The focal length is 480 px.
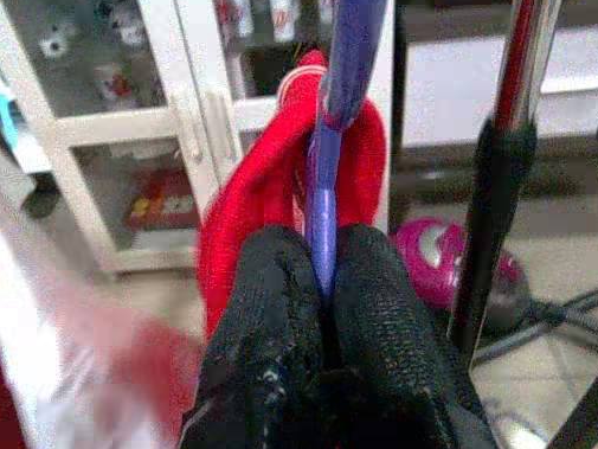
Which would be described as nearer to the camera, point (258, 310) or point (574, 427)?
point (258, 310)

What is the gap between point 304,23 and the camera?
83.2 cm

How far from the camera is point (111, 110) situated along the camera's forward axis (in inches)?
39.39

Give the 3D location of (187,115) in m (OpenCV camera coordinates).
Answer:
(-0.201, -0.196, 0.852)

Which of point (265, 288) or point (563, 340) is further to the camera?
point (563, 340)

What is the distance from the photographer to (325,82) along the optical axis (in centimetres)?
7.4

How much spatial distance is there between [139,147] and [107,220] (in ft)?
0.64

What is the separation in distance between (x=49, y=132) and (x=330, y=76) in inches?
37.92

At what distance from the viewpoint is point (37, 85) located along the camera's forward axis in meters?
0.83

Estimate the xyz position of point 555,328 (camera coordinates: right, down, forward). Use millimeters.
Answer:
(507, 205, 969)

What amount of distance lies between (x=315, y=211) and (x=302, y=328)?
3.1 centimetres

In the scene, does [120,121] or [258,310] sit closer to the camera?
[258,310]

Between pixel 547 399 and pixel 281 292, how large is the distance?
0.98 m

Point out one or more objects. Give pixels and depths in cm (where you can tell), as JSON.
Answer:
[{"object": "purple hanger", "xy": [348, 36]}, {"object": "pink vacuum", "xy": [425, 265], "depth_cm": 93.4}]

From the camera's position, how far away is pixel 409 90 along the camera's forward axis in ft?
2.81

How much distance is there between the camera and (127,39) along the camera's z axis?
2.825ft

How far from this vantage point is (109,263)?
43.30 inches

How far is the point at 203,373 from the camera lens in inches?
2.44
